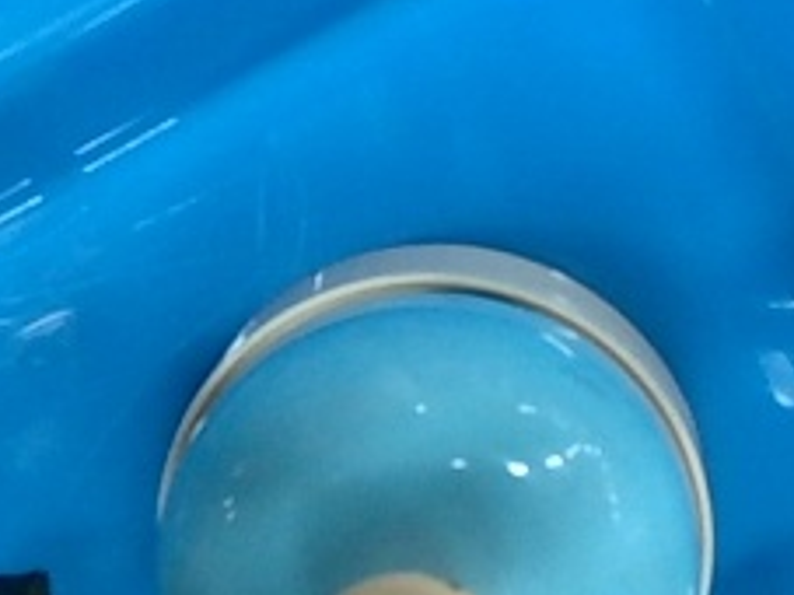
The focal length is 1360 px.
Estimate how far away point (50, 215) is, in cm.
16.3
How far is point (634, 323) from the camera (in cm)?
16.4
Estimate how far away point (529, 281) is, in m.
0.157
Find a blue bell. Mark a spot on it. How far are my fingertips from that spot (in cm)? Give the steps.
Where the fingertips would meet: at (450, 593), depth ≈ 16.4 cm
Blue bell: at (435, 540), depth ≈ 13.2 cm
Forward = object depth - fingertip depth = 13.2 - 16.4 = -3.2 cm
Right of the fingertips ≈ 0.1 cm
Down from the fingertips ≈ -1.7 cm
Total distance = √(forward² + right² + down²) = √((-3.2)² + 0.1² + (-1.7)²) = 3.6 cm
